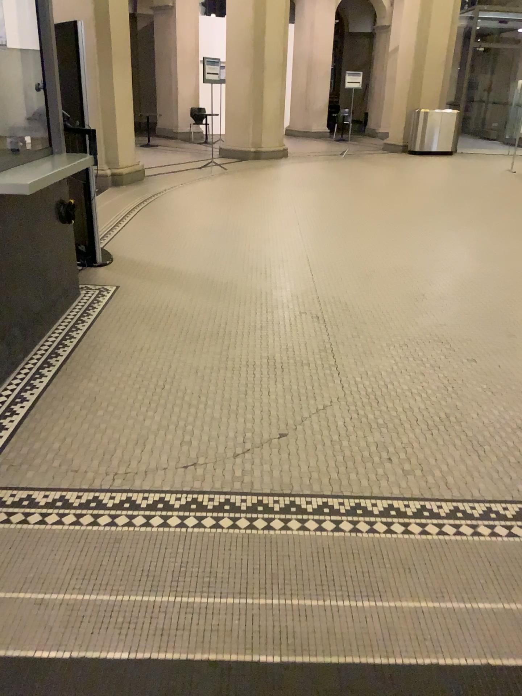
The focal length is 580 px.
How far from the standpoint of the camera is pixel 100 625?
5.48ft

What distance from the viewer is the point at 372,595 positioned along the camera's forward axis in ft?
5.94

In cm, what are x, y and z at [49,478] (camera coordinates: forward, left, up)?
(228, 83, -54)

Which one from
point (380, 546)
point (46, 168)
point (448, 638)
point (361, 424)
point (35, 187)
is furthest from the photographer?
point (46, 168)

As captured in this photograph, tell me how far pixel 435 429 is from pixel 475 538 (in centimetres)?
72

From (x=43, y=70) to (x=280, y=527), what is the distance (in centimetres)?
308

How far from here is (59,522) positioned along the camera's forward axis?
2064 millimetres

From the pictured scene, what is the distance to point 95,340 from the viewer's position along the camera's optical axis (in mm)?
3508

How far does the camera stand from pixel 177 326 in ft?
12.3

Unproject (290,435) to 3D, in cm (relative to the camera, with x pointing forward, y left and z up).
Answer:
(262, -14, -43)

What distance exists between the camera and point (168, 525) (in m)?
2.07

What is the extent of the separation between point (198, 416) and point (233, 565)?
0.94 meters

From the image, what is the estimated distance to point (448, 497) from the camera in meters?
2.25

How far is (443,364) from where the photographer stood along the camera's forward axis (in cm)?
336

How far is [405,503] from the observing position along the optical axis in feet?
7.27

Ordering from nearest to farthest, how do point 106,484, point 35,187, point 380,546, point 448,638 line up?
point 448,638 → point 380,546 → point 106,484 → point 35,187

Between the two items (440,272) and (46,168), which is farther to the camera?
(440,272)

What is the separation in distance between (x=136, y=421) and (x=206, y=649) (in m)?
1.25

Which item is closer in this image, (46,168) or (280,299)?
(46,168)

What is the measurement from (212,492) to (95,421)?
2.46ft

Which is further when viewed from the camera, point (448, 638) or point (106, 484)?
point (106, 484)

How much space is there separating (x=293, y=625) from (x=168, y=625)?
37cm

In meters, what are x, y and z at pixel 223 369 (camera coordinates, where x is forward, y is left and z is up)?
(3.19, 0.20, -0.16)
